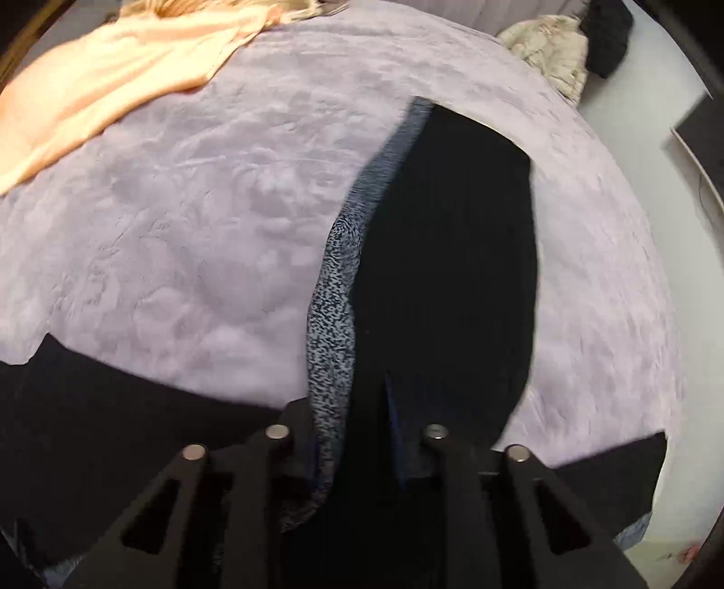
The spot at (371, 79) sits 0.221m from the camera.
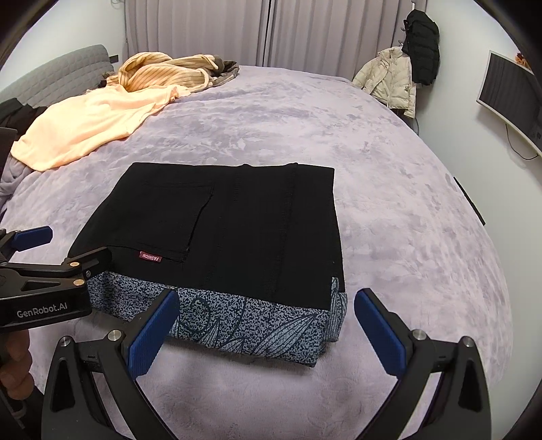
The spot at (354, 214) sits 0.251m from the camera.
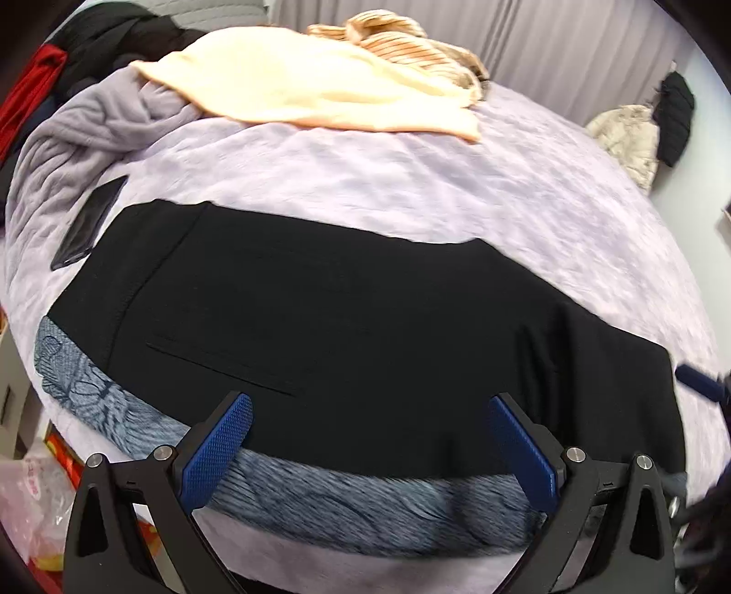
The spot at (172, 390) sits 0.119m from the camera.
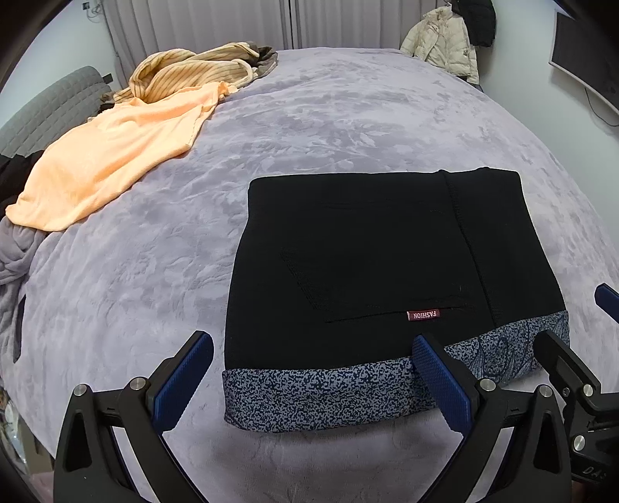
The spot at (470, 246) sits 0.144m from the camera.
